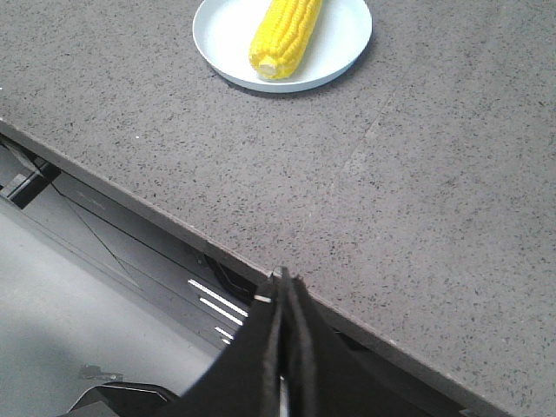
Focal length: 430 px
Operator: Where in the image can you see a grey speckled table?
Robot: (417, 200)
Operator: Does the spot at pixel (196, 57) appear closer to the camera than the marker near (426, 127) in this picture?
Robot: Can't see any marker.
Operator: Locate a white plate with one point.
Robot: (343, 39)
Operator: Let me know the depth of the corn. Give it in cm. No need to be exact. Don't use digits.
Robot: Thirty-nine centimetres.
